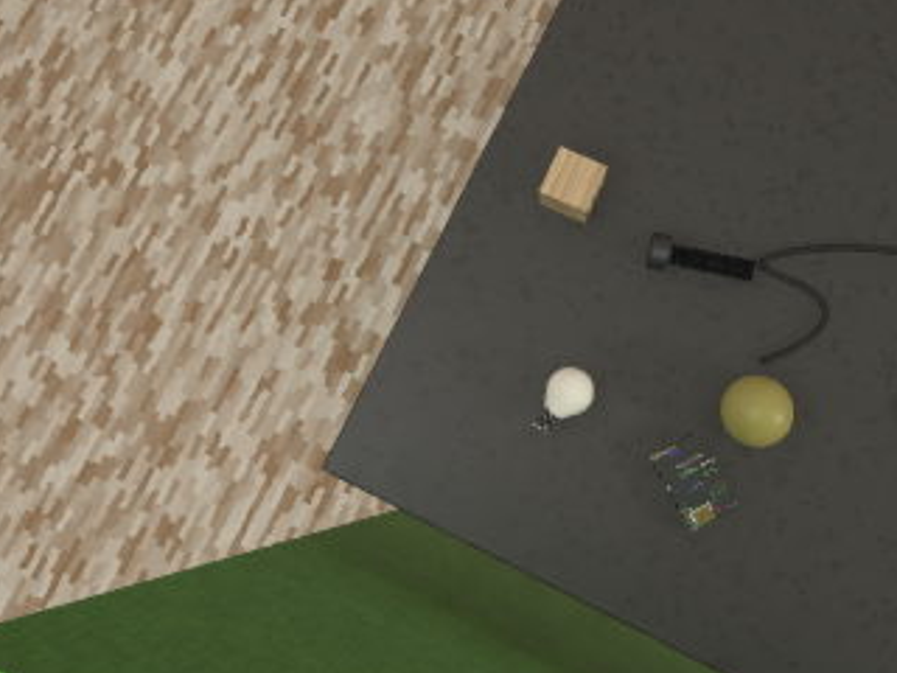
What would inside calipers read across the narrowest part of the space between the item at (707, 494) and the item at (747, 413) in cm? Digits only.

2.1

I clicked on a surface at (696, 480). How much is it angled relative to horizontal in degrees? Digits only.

0

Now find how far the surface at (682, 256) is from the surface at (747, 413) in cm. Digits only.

13.9

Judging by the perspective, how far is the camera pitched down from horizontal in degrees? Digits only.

82

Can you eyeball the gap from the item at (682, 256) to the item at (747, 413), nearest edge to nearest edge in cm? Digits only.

7.8

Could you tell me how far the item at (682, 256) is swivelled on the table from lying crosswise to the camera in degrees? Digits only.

13

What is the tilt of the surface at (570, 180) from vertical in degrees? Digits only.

90

